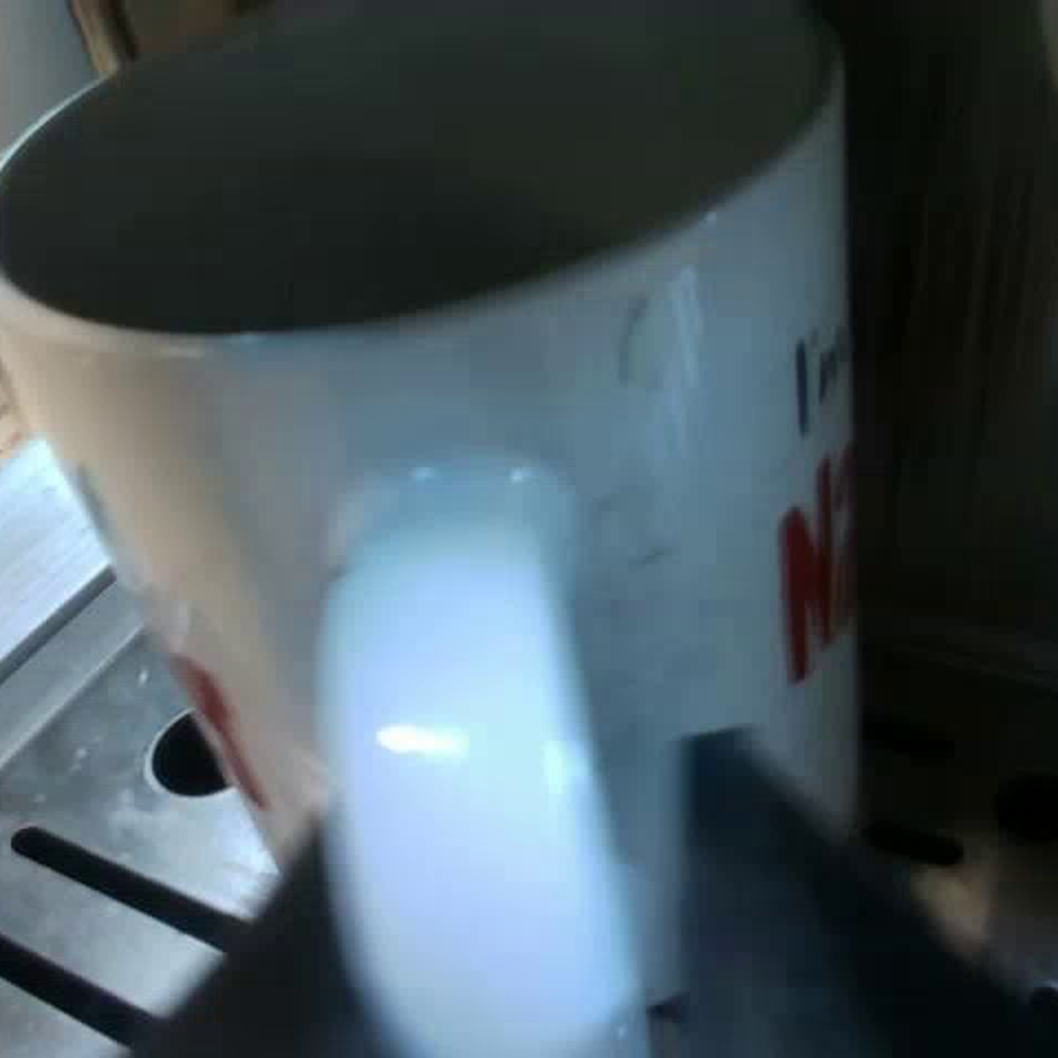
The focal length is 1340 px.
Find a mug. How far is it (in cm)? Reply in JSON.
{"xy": [419, 329], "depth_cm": 9.5}
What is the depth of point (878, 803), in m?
0.17
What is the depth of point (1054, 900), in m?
0.16
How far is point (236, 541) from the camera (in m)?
0.11
